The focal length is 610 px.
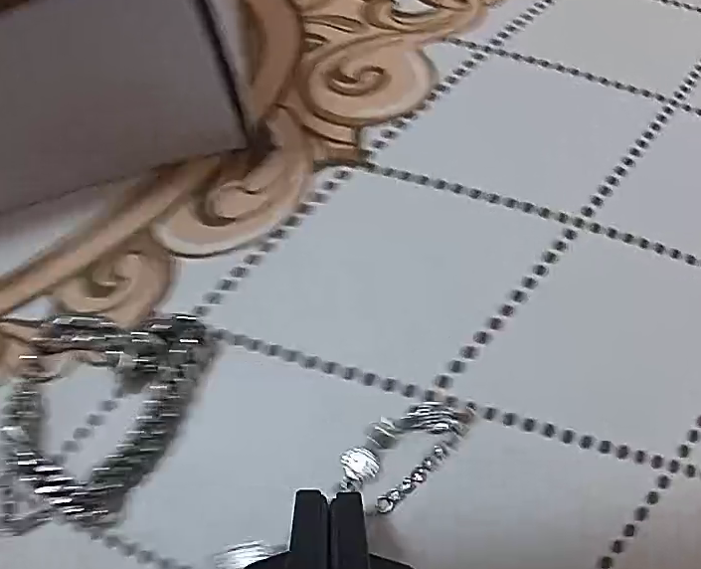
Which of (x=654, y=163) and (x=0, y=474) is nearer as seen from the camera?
(x=0, y=474)

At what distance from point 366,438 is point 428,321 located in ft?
0.10

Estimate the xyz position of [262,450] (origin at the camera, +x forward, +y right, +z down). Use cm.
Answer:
(13.8, -2.0, 3.8)

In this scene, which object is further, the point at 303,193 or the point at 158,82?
the point at 303,193

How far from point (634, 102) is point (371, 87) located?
0.08 metres

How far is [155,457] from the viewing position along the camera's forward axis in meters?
0.14

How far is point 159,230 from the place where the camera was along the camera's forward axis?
16.6 centimetres

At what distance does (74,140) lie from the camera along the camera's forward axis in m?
0.15

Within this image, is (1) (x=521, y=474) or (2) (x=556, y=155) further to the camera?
(2) (x=556, y=155)

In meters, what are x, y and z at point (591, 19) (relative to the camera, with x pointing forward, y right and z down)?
(0.192, 0.085, -0.096)

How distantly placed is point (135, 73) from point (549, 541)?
148mm

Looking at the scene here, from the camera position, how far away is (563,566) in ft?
0.40

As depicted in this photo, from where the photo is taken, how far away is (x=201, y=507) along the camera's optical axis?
13.3cm

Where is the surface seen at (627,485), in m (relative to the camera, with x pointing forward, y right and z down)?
(0.128, 0.066, 0.045)

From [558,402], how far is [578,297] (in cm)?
2.8

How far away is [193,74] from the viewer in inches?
5.71

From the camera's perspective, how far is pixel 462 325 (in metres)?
0.15

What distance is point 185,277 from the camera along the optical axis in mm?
158

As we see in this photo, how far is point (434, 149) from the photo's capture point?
17.0cm

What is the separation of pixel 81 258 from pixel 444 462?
0.374ft

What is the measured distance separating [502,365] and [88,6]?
12.6 centimetres
